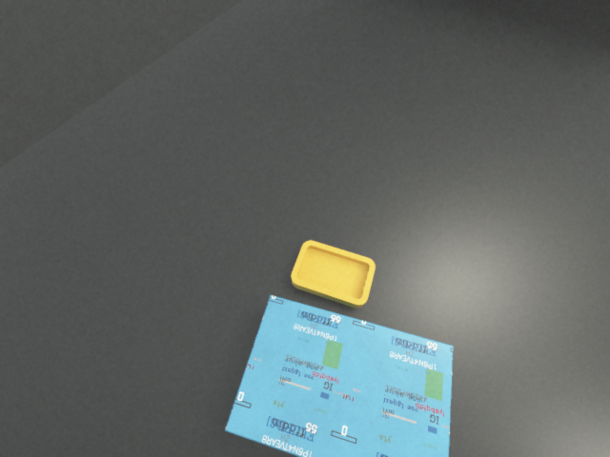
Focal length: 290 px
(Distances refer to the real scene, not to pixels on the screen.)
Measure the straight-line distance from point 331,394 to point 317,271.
0.11 m.
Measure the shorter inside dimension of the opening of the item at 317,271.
0.04 m.
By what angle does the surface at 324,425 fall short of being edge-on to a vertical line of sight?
90°.
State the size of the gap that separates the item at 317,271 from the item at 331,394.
0.02 m.
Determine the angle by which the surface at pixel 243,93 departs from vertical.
90°.
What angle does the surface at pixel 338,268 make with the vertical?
90°.
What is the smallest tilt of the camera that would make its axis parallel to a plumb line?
28°.
